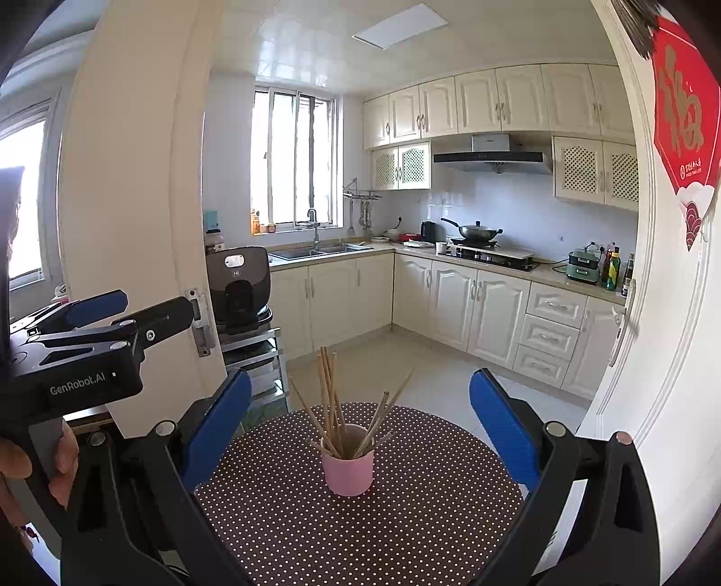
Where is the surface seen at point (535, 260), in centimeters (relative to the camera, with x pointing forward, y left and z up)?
(184.1, -135.6, 25.4)

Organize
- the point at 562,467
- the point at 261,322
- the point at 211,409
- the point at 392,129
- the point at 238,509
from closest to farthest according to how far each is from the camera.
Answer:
the point at 562,467
the point at 211,409
the point at 238,509
the point at 261,322
the point at 392,129

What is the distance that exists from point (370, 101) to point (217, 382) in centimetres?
276.2

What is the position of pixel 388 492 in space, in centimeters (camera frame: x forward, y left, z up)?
(36.2, -4.5, -32.1)

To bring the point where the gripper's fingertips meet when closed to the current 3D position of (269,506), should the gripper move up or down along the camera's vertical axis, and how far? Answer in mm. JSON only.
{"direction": "down", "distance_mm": 295}

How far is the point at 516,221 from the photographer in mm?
1887

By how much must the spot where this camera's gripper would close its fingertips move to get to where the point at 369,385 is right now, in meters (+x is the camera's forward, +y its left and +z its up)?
(1.569, -0.058, -0.545)

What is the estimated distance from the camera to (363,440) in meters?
0.35

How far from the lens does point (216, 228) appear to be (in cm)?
170.2

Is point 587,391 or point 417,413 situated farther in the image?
point 587,391

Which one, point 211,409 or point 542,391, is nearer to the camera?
point 211,409

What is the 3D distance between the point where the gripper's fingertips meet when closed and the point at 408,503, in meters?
0.37

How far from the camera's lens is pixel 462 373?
1.79 meters

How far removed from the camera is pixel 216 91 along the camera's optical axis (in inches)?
56.56

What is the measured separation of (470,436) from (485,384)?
0.48 meters

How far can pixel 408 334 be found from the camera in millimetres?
2391

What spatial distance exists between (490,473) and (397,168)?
98.64 inches

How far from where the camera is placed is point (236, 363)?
958 millimetres

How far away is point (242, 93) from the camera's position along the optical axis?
1.58 metres

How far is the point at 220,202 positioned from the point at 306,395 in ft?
4.75

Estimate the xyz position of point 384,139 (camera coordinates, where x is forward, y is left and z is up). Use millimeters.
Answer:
(2285, -220, 1430)

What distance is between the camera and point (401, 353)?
2.10m

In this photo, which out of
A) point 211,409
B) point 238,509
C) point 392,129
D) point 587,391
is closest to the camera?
point 211,409

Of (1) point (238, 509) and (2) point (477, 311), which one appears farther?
(2) point (477, 311)

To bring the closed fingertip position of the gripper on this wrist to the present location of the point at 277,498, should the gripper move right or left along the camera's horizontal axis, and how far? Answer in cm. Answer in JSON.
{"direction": "left", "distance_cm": 13.3}

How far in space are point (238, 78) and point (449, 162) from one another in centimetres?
177.2

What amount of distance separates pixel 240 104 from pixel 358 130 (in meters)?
1.20
